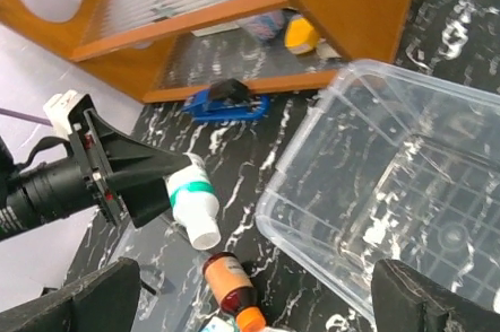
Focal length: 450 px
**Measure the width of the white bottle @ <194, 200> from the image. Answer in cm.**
Approx. 4.2 cm.

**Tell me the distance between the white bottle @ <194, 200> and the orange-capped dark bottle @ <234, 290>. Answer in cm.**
Approx. 11.5 cm.

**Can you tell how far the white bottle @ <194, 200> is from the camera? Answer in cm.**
Approx. 42.5 cm.

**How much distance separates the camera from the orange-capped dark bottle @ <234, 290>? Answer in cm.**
Approx. 48.0 cm.

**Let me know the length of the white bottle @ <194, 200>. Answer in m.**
Approx. 0.084 m.

